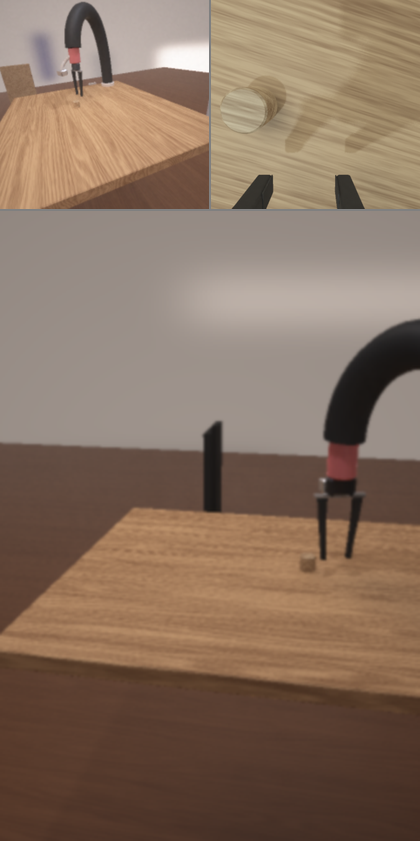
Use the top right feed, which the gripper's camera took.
Operator: How much does the wrist need to advance for the fingertips to be even with the cylinder, in cm? Just the number.
Robot: 1.0
Operator: For alignment with the cylinder, is a left correction of the hand required? Return a boolean.
Robot: true
Operator: Please tell me if, in the camera image, the end effector must shift up or down to be aimed at the cylinder.
Robot: up
